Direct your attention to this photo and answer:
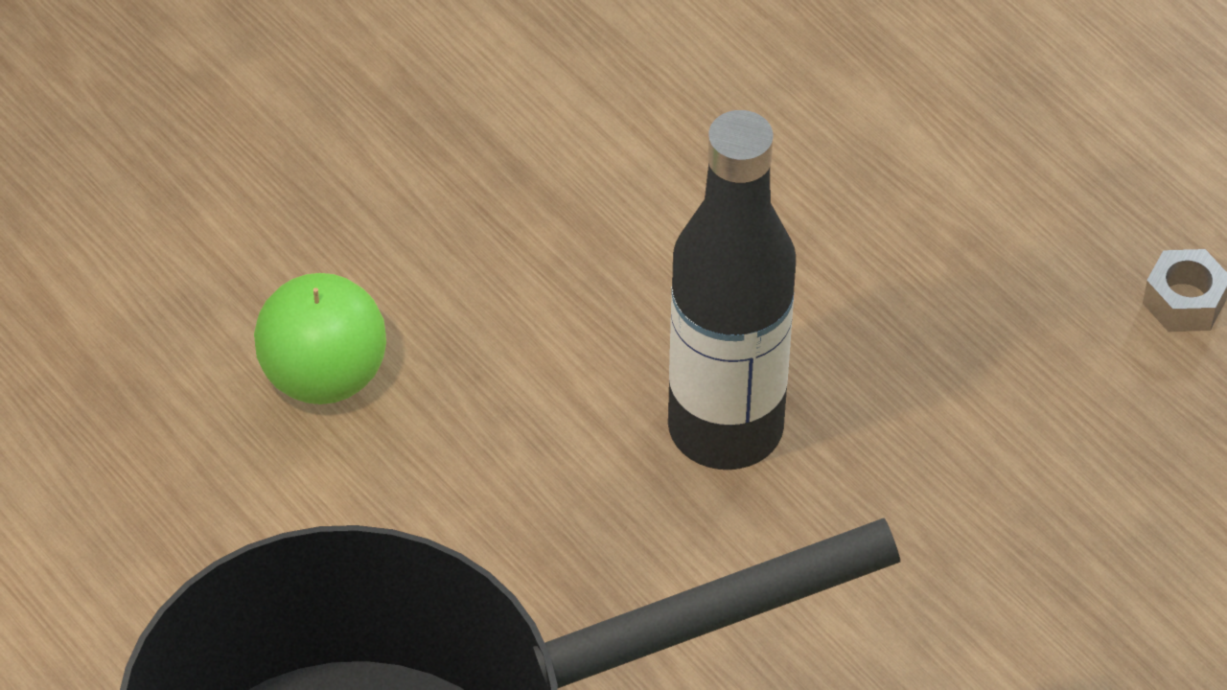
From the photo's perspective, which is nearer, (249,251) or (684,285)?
(684,285)

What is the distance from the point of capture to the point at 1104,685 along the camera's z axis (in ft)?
6.083

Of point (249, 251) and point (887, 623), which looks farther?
point (249, 251)

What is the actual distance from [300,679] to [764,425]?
0.875 ft

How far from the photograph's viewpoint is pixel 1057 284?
200.2cm

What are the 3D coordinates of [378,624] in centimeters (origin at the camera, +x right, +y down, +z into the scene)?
(-11.4, 13.5, 182.8)

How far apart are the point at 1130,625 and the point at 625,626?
290mm

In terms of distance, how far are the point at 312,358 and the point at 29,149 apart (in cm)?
24.7

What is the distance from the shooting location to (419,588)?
5.889 feet

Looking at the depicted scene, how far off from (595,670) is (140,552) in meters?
0.286

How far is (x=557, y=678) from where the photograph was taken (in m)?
1.728

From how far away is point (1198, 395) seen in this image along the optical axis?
1959mm

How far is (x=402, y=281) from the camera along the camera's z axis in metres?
2.000

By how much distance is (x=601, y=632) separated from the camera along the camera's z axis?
173.0 centimetres

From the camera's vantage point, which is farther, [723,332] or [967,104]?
[967,104]

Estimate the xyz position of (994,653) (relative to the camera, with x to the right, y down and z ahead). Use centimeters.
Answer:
(18.8, 15.2, 186.5)

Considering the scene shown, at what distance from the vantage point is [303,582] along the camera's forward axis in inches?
70.71
